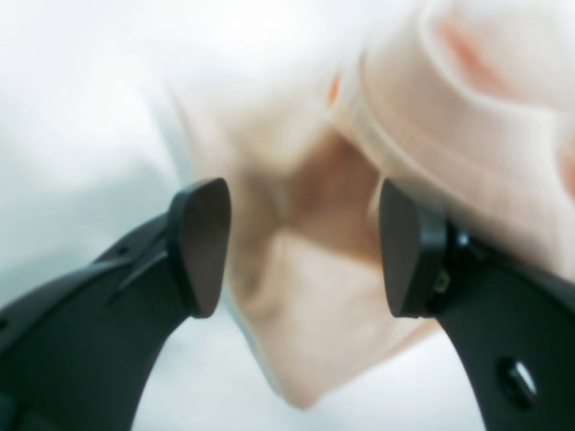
farther target (point (x=436, y=208), point (x=30, y=240)) - Point (x=30, y=240).
closer to viewer point (x=268, y=294) vs point (x=221, y=69) - Point (x=268, y=294).
the white tabletop at (x=32, y=120) depth - 17.1 centimetres.
point (x=441, y=359) camera depth - 17.7 centimetres.
depth to point (x=36, y=161) - 17.0 centimetres.
sensor-to-point (x=144, y=341) distance - 8.0 centimetres.
true distance the white tabletop at (x=32, y=120) to point (x=436, y=208) - 19.3 centimetres.
